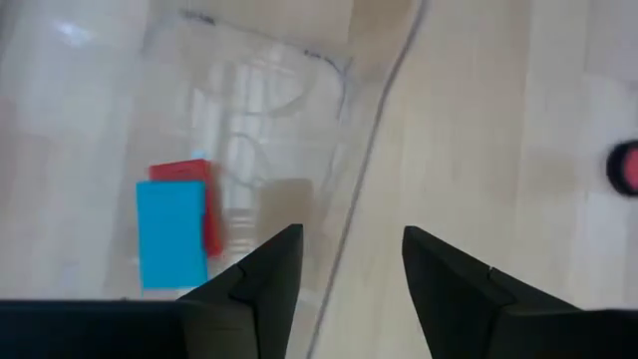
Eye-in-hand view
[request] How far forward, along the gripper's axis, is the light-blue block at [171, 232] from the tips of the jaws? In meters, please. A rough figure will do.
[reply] 0.06 m from the fingertips.
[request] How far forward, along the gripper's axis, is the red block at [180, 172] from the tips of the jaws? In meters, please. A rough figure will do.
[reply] 0.10 m from the fingertips.
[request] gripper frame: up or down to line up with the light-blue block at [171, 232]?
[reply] Move the gripper down.
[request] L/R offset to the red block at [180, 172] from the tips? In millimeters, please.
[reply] 100 mm to the left.
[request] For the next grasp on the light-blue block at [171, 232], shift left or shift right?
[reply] Left.
